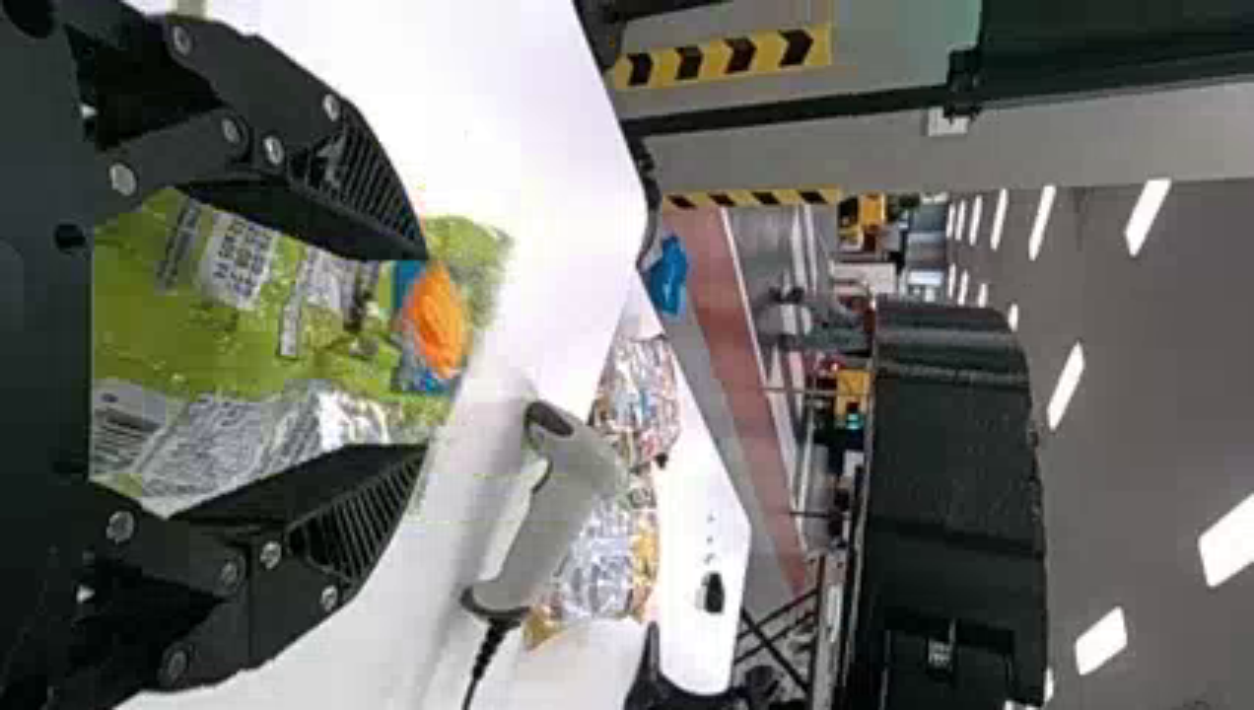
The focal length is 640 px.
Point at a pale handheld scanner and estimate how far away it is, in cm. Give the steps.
Position in the image: (587, 480)
Opposite edges: (515, 622), (584, 423)
Size in the image = √((584 − 515)² + (622 − 423)²) = 211 px
True size ≈ 14.2 cm
Distance from the camera = focal length × true size / size in the image = 640 × 14.2 / 211 = 43.1 cm
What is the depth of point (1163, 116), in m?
2.011
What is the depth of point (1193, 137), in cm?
203.6
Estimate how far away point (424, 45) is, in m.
0.380
